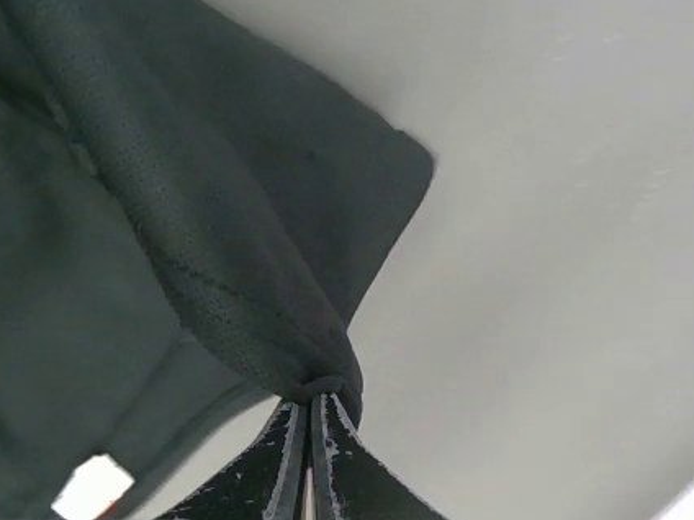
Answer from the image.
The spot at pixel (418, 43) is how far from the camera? around 28.2cm
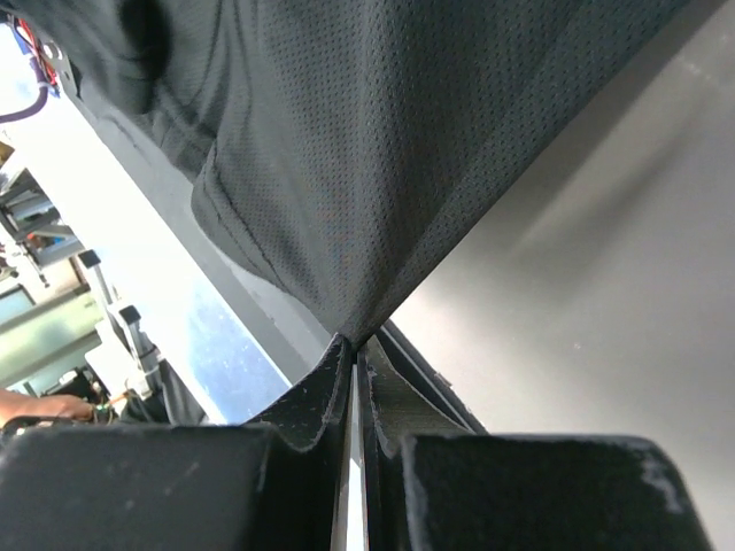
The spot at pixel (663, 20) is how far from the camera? around 8.2cm
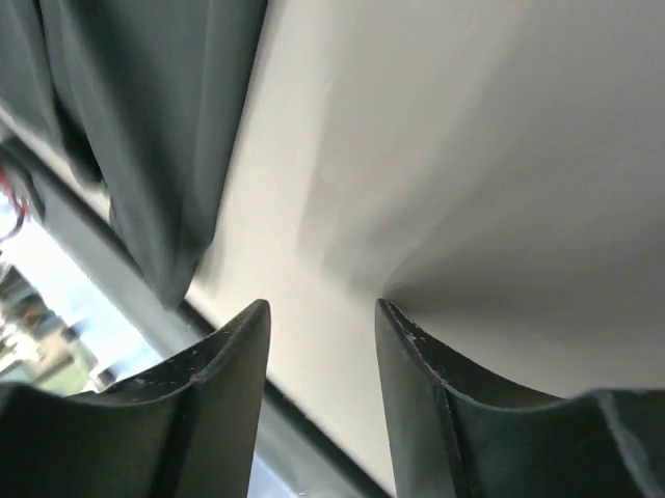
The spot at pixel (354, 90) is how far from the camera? around 11.0cm
